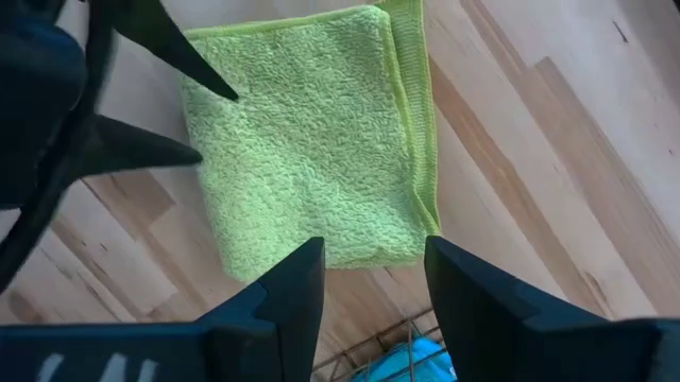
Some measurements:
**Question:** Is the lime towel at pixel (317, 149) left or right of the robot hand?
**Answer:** left

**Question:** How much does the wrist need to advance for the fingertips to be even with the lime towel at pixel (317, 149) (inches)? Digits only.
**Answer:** 4.3

